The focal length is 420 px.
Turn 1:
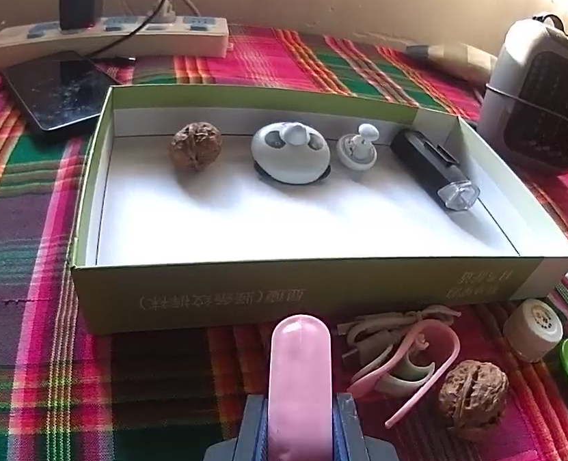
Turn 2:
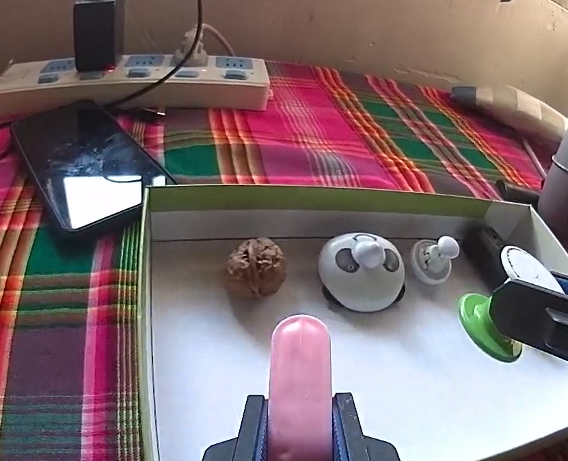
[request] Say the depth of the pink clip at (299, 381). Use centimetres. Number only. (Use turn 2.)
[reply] 11.0
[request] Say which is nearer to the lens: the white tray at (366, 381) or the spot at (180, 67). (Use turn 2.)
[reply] white tray at (366, 381)
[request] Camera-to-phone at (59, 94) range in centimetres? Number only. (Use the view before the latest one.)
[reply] 26.6
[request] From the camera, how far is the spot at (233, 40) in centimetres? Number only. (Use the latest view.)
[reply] 47.2
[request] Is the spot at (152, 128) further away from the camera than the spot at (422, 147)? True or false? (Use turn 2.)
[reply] False.
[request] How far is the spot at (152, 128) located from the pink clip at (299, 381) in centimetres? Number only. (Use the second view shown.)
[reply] 25.4
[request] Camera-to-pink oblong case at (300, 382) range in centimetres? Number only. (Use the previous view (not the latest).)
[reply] 11.1
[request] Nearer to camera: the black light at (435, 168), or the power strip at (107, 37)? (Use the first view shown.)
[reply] black light
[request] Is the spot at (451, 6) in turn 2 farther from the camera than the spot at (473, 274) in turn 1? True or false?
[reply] True.
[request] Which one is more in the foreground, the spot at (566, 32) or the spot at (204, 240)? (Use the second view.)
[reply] spot at (204, 240)
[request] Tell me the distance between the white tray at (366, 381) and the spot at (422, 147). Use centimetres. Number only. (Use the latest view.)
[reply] 25.7
